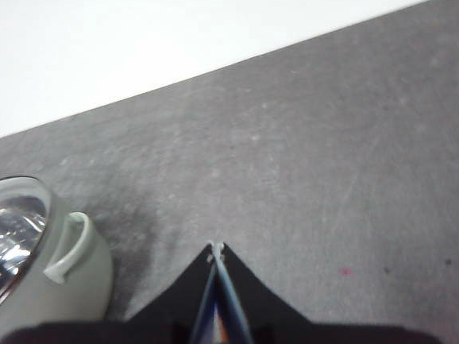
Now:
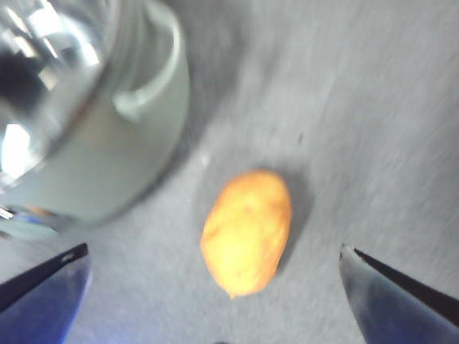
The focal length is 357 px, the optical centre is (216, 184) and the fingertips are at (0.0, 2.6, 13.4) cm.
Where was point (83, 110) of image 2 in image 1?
[20, 275]
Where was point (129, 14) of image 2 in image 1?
[57, 220]
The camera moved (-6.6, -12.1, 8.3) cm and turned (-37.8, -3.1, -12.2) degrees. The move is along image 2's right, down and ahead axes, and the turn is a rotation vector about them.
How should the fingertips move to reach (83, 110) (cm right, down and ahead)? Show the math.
Same point in image 1: (20, 275)
Lens distortion: small
With the camera's turn undone = (20, 275) rotated by (37.8, 3.1, 12.2) degrees = (39, -16)
Shift in y = -16 - 110 = -126 px
Pixels from centre = -16 - 184 = -200 px
Depth = (focal length * move down - pixels from centre * move ahead) / shift = (357 * (-12.1) - (-200) * 8.3) / (-126) = (-4319.7 - (-1660)) / (-126) = -2659.7 / (-126) = 21.1 cm
Right of the camera = (x - centre x) * depth / focal length = (83 - 216) * 21.1 / 357 = -7.9 cm
Down from the camera = (y - centre y) * depth / focal length = (110 - 184) * 21.1 / 357 = -4.4 cm
Offset = (right, down, depth) - fingertips = (-7.9, -4.4, 21.1) - (0.0, 2.6, 13.4) = (-7.9, -7.0, 7.7) cm
Is that point where the fingertips would close? no
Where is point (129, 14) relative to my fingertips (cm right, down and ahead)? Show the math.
Same point in image 1: (57, 220)
Lens distortion: small
With the camera's turn undone = (57, 220) rotated by (37.8, 3.1, 12.2) degrees = (74, -78)
Shift in y = -78 - 14 = -92 px
Pixels from centre = -78 - 184 = -262 px
Depth = (focal length * move down - pixels from centre * move ahead) / shift = (357 * (-12.1) - (-262) * 8.3) / (-92) = (-4319.7 - (-2174.6)) / (-92) = -2145.1 / (-92) = 23.3 cm
Right of the camera = (x - centre x) * depth / focal length = (129 - 216) * 23.3 / 357 = -5.7 cm
Down from the camera = (y - centre y) * depth / focal length = (14 - 184) * 23.3 / 357 = -11.1 cm
Offset = (right, down, depth) - fingertips = (-5.7, -11.1, 23.3) - (0.0, 2.6, 13.4) = (-5.7, -13.7, 9.9) cm
Is that point where the fingertips would close? no
